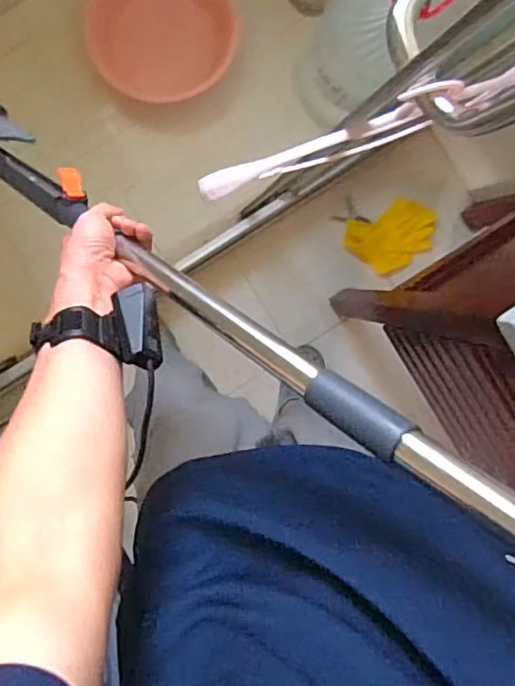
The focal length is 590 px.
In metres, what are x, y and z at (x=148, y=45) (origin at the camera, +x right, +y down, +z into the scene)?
(-0.264, -0.718, 1.354)

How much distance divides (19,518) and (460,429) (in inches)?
36.54

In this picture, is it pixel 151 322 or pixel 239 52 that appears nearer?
pixel 151 322

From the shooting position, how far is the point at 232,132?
58.88 inches

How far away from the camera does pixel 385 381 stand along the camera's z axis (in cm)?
154.1

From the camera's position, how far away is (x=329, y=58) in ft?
3.74

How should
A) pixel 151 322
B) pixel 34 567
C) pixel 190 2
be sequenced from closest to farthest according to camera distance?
pixel 34 567 < pixel 151 322 < pixel 190 2

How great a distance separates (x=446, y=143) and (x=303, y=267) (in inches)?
17.50

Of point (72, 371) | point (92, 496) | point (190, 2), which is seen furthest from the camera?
point (190, 2)

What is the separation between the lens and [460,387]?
3.360ft

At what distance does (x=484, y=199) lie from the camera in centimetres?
145.1

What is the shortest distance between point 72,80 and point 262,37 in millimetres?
476

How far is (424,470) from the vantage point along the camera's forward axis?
34.3cm

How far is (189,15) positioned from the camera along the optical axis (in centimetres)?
134.5

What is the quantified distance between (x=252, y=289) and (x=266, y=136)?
0.40 metres

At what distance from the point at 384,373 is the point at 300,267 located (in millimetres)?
341

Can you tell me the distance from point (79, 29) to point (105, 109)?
18.5 cm

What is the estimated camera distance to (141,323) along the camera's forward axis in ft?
1.52

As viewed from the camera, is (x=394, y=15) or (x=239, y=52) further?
(x=239, y=52)

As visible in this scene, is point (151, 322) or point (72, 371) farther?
point (151, 322)

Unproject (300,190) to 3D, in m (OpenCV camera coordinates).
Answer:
(0.095, -0.353, 1.347)

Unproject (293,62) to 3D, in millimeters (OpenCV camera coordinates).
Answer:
(88, -710, 1455)

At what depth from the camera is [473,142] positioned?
4.504 feet
